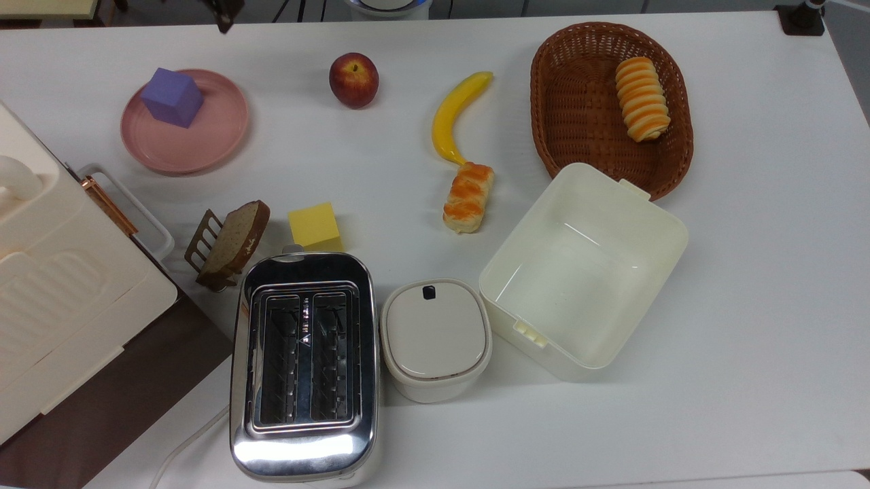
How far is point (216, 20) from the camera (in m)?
0.740
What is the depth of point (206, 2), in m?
0.711
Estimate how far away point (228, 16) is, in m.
0.714
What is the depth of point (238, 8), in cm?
71.9
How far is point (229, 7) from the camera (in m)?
0.702
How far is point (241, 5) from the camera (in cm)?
72.0
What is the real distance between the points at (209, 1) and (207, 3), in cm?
0.5
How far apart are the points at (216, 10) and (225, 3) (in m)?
0.030
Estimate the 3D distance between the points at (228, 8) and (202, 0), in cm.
3.2
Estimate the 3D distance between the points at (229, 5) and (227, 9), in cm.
0.6
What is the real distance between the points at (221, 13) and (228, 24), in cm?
2.3
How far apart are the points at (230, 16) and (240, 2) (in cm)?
2.2
